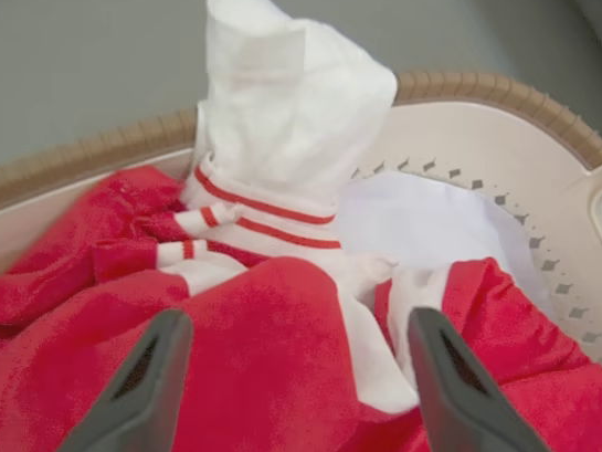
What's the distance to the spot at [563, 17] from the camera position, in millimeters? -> It's 486 mm away.
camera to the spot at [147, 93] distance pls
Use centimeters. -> Somewhere near 36.9 cm.
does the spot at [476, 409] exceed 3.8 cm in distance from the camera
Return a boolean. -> True
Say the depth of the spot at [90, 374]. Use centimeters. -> Depth: 14.9 cm.
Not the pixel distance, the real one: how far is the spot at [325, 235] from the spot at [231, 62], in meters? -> It comes to 0.085 m.
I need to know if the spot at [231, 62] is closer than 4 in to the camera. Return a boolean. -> False
